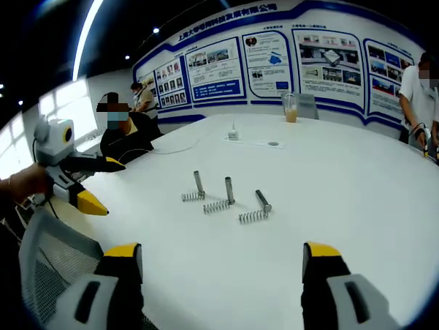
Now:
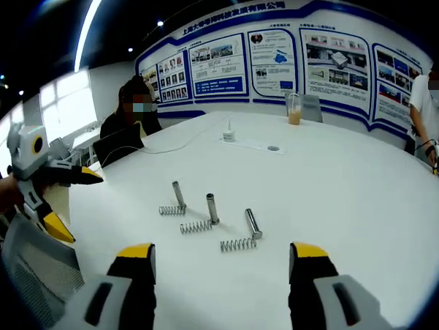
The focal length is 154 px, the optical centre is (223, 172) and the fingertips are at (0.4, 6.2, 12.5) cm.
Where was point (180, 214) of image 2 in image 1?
[200, 199]
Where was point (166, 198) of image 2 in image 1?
[185, 188]
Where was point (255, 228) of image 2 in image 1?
[265, 204]
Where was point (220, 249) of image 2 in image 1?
[238, 221]
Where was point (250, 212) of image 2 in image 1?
[259, 192]
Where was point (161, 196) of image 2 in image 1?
[180, 187]
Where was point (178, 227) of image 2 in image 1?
[201, 209]
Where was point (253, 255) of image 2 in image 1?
[265, 225]
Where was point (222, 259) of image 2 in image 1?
[239, 230]
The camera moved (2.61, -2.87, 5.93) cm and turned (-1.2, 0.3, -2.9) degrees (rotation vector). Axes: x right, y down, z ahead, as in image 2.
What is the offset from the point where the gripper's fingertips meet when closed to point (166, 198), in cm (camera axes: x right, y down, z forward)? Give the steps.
Same point in image 1: (185, 188)
Lens distortion: too large to triangulate
Depth ≈ 31.5 cm
Right of the camera ≈ -12.4 cm
Down from the camera ≈ 5.6 cm
From the fingertips = (right, down, depth) − fingertips = (-12.4, 5.6, 31.5) − (0.4, 6.2, 12.5) = (-12.8, -0.6, 19.0) cm
Between the fingers? no
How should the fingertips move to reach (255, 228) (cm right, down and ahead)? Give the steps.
Same point in image 1: (265, 204)
Lens distortion: too large to triangulate
Depth ≈ 21.7 cm
Right of the camera ≈ 4.8 cm
Down from the camera ≈ 8.4 cm
From the fingertips = (right, down, depth) − fingertips = (4.8, 8.4, 21.7) − (0.4, 6.2, 12.5) = (4.4, 2.2, 9.2) cm
Between the fingers? no
